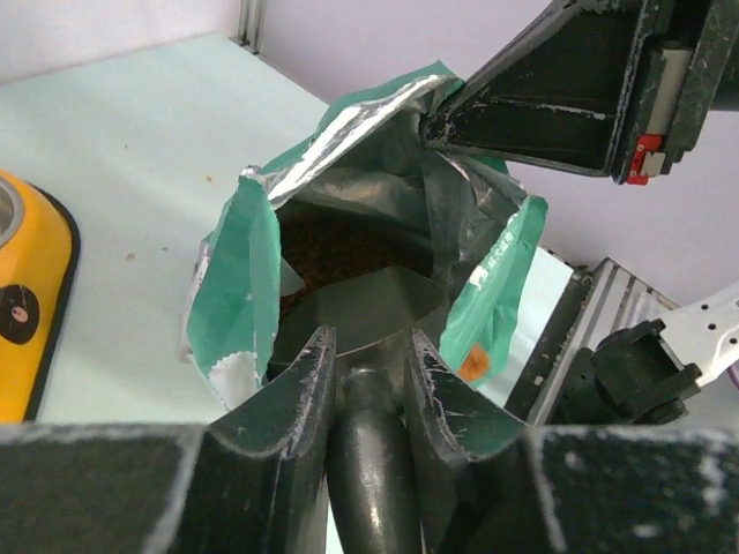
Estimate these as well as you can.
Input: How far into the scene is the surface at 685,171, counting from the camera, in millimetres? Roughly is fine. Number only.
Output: 634
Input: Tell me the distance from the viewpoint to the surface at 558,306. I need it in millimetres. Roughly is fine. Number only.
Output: 662
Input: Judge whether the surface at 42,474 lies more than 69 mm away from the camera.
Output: nope
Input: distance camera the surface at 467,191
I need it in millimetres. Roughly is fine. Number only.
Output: 224
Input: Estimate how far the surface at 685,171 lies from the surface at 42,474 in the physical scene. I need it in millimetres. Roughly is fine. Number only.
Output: 757
